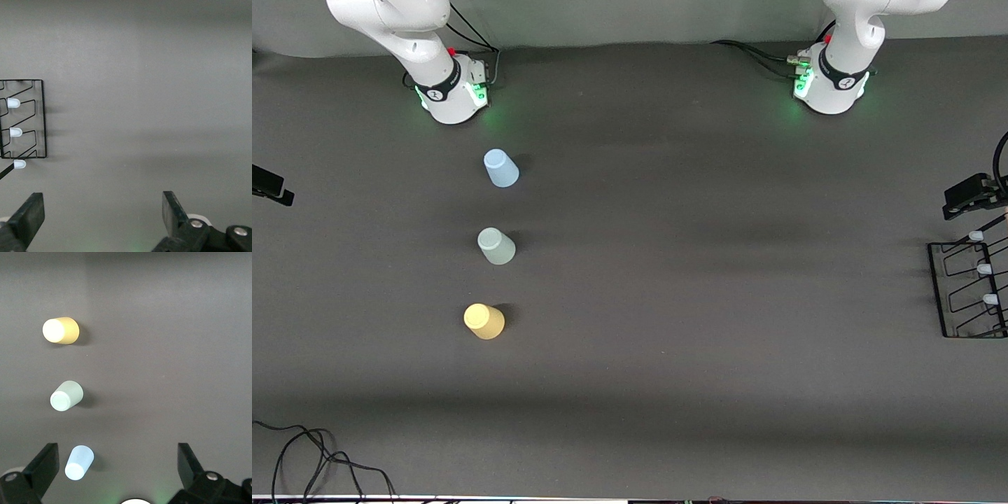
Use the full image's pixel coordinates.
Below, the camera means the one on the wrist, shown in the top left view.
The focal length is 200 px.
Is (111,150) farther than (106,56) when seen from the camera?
Yes

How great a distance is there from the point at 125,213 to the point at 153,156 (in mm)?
209

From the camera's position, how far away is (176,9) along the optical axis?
0.534 metres

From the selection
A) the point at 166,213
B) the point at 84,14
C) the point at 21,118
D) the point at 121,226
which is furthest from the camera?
the point at 121,226

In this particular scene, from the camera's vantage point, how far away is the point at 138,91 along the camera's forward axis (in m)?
0.569

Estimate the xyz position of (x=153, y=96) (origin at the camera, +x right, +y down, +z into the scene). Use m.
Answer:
(0.075, -0.083, 0.574)

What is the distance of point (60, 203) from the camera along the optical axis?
622mm

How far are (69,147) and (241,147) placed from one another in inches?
20.13

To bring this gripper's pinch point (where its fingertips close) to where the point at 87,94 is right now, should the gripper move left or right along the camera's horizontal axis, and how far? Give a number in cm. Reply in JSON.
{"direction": "left", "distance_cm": 9.0}

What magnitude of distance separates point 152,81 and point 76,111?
22.5 cm

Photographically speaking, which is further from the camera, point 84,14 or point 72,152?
point 72,152

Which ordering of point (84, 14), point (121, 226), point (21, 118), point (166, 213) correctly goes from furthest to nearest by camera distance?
point (121, 226)
point (21, 118)
point (84, 14)
point (166, 213)

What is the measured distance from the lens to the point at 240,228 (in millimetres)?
99

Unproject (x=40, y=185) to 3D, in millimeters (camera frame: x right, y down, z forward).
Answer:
(-263, 183, 607)

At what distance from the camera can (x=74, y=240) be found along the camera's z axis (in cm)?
65.1

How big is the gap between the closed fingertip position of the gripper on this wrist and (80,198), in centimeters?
50.3

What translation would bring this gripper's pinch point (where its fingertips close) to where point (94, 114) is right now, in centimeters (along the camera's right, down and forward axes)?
(-7.1, -9.6, 41.1)

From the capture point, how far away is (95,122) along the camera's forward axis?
0.579m

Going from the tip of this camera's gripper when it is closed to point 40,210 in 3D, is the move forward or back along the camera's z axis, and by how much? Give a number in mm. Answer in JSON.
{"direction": "back", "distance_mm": 21}

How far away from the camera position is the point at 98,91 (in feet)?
1.846

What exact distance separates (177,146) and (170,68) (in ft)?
0.732

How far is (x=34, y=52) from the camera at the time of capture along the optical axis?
53.4 cm

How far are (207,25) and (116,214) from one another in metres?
0.605

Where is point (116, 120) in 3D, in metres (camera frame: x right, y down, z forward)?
(-0.027, -0.017, 0.581)

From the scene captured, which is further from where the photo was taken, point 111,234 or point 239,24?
point 111,234

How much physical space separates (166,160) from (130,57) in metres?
0.314

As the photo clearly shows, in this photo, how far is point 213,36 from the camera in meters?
0.552
